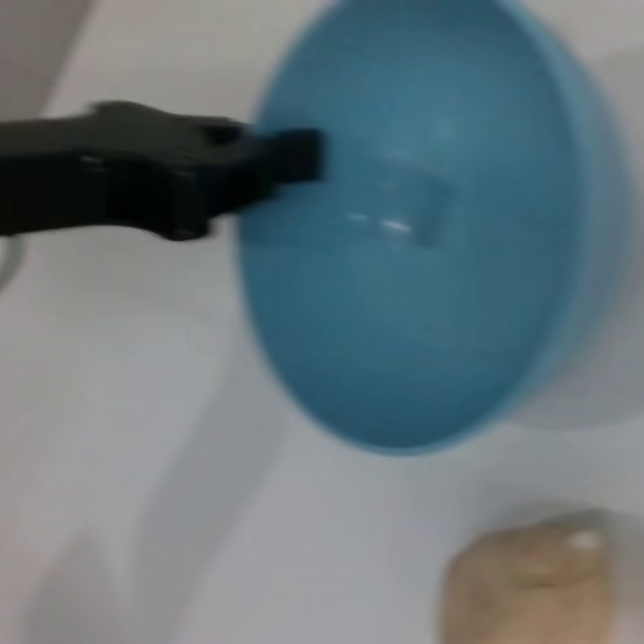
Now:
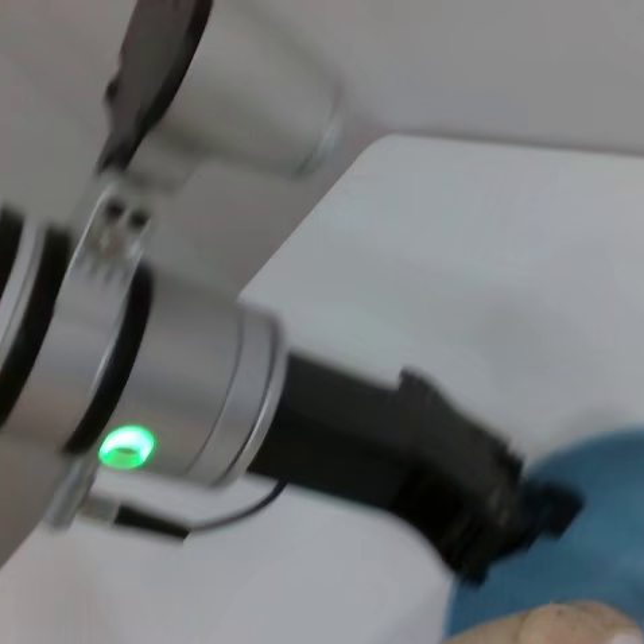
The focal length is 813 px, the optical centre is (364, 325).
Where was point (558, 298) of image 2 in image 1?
hidden
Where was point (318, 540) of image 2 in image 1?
[159, 370]
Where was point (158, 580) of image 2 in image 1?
[28, 456]
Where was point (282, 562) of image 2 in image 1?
[131, 401]
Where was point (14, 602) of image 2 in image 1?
out of view
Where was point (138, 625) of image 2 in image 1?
[20, 503]
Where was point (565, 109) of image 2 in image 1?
out of view
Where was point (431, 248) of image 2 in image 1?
[204, 42]
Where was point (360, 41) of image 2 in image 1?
out of view
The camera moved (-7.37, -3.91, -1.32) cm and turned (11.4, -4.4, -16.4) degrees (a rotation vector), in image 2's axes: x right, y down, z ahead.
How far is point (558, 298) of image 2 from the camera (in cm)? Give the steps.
Same point in image 1: hidden, so can't triangulate
Depth by eye ≈ 51.0 cm
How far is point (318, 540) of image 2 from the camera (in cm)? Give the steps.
Same point in image 1: (159, 370)
Lens distortion: small
Corrected for the turn = (159, 370) rotated by (-11.4, 4.4, 16.4) degrees = (192, 480)
Shift in x = 192 - 318 = -126 px
Pixels from centre = 192 - 364 = -172 px
Depth = (focal length * move right - pixels from centre * move ahead) / shift = (813 * (-7.37) - (-172) * (-1.32)) / (-126) = (-5991.81 - 227.04) / (-126) = -6218.85 / (-126) = 49.4 cm
